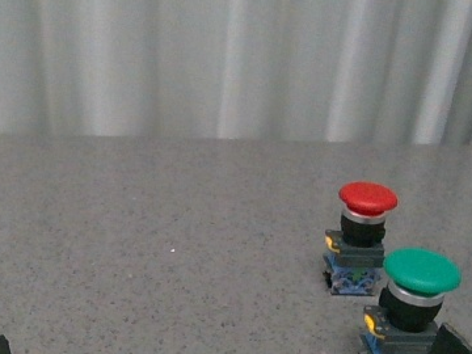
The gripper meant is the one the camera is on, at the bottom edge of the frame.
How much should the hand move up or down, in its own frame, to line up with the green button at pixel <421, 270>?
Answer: The up/down offset of the green button at pixel <421, 270> from the tool axis, in gripper coordinates, is 8.2 centimetres down.
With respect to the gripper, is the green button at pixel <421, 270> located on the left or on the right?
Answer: Relative to the gripper, the green button at pixel <421, 270> is on the right.
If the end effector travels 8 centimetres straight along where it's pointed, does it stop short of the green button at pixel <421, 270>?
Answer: yes
